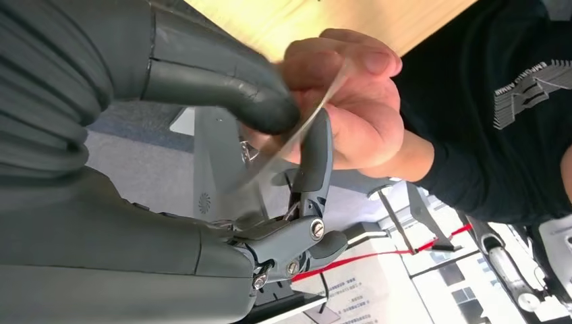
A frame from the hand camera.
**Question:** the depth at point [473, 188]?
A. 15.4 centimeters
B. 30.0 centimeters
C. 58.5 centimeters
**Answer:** C

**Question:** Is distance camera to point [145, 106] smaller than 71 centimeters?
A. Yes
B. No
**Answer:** B

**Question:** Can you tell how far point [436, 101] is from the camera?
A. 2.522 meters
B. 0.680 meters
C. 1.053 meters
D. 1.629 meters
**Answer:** B

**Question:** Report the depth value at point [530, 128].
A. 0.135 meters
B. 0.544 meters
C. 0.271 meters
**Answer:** B

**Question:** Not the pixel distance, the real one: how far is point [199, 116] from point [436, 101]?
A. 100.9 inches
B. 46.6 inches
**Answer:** B

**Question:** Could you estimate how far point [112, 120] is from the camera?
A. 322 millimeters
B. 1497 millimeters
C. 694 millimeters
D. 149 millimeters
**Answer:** B

